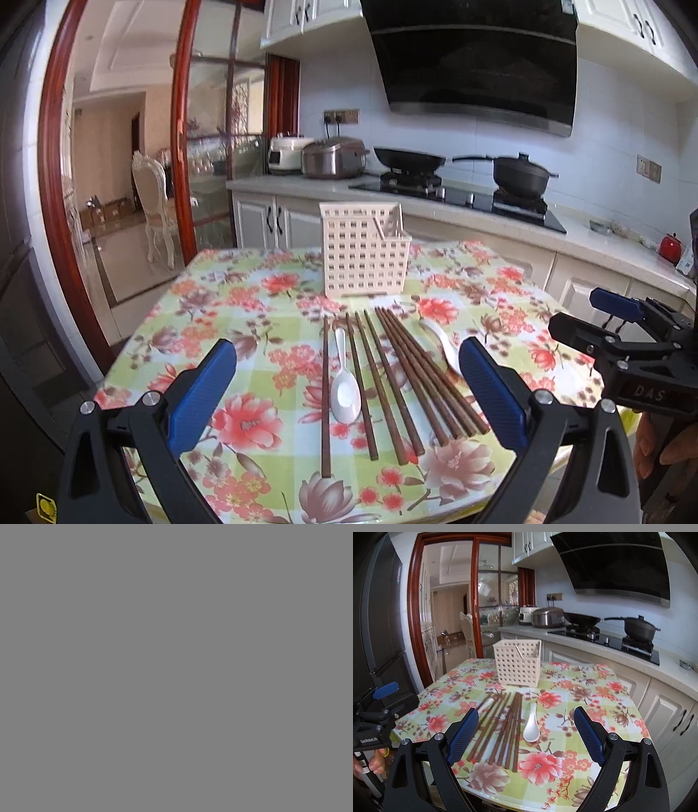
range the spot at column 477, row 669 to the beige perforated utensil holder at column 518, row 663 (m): 0.289
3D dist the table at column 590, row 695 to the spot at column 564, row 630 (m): 0.841
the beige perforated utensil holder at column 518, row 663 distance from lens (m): 0.429
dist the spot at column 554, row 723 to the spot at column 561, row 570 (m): 1.601
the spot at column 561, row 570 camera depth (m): 1.157
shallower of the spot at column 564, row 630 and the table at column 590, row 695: table at column 590, row 695
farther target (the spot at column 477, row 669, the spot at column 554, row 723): spot at column 477, row 669
